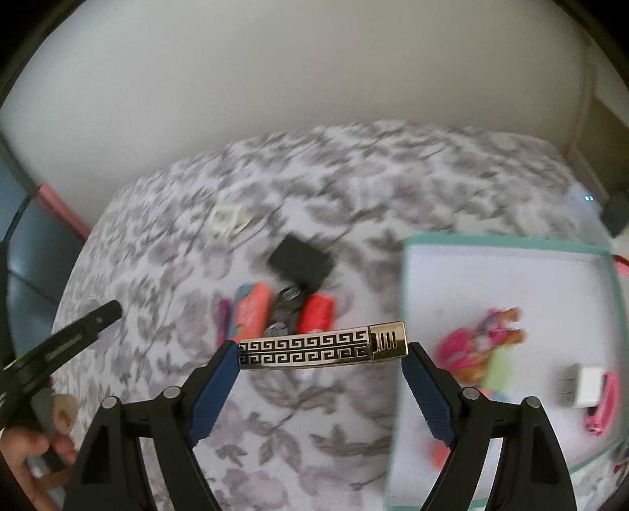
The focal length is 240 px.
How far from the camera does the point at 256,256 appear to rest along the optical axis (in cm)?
27.5

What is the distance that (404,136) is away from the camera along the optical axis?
0.319 meters

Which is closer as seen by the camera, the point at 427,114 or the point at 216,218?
the point at 216,218

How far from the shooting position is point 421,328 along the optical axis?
18.9cm

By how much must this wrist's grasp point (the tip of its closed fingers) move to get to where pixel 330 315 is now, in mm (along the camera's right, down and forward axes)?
(9, -3, 77)

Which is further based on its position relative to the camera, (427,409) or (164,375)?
(164,375)

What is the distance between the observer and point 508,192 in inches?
8.95

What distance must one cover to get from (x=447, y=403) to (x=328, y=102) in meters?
0.481

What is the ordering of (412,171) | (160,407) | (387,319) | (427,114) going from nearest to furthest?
(160,407)
(387,319)
(412,171)
(427,114)

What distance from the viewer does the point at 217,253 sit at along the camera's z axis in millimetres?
295

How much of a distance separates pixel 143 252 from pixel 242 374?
1.040 feet

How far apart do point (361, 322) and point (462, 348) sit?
93 mm

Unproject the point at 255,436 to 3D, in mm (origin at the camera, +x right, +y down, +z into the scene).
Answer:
(-57, 144, 180)

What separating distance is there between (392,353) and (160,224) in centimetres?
45.5

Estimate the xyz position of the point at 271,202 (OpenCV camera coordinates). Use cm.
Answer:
(-6.4, -10.0, 31.0)

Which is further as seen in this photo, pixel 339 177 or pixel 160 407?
pixel 339 177

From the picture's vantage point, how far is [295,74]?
1.073ft

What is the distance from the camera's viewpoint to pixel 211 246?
0.997 feet

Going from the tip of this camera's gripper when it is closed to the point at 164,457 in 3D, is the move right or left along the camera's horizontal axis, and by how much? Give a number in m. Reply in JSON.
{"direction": "left", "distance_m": 0.040}

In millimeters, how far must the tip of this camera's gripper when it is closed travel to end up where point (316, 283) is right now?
97

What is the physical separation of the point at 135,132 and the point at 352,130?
604 millimetres

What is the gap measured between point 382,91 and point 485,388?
46.0cm

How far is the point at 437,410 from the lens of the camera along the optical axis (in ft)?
0.214

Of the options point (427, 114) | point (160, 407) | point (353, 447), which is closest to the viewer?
point (160, 407)

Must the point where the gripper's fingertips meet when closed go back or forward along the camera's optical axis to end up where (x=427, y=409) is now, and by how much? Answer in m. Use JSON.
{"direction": "back", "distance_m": 0.056}

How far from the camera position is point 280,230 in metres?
0.283

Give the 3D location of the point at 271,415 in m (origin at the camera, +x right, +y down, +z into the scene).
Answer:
(-0.042, 0.123, 0.187)
